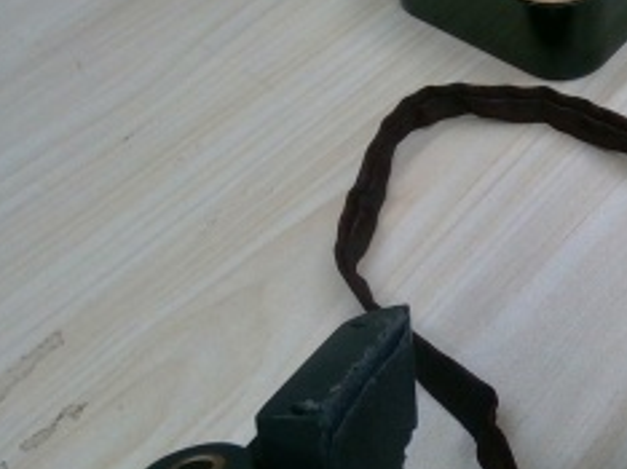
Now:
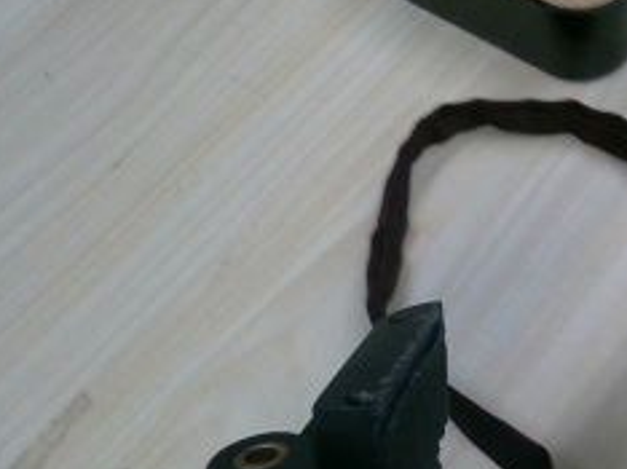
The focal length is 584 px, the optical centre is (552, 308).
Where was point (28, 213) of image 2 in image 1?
[38, 175]
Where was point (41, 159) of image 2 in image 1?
[60, 131]
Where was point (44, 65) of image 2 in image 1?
[78, 57]
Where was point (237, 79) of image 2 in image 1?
[248, 71]
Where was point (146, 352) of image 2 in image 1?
[124, 297]
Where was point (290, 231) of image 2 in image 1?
[277, 197]
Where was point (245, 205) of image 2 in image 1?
[238, 173]
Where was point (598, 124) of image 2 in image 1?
[568, 109]
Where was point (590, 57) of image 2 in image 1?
[568, 59]
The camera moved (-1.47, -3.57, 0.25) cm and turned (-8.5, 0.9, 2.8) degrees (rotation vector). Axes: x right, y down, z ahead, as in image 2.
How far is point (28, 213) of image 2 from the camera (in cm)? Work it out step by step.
Match in image 1: (38, 175)
Lens distortion: too large to triangulate
Estimated depth ≈ 18.9 cm
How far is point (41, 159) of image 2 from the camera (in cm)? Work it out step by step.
Match in image 1: (60, 131)
Lens distortion: small
Without the rotation = (60, 131) rotated by (8.5, -0.9, -2.8) degrees = (5, 55)
Disparity in y = 55 - 159 = -104 px
Pixels from centre = 55 - 308 = -253 px
Depth = (focal length * move down - pixels from centre * move ahead) / disparity = (584 * (-3.57) - (-253) * 0.25) / (-104) = (-2084.88 - (-63.25)) / (-104) = -2021.63 / (-104) = 19.4 cm
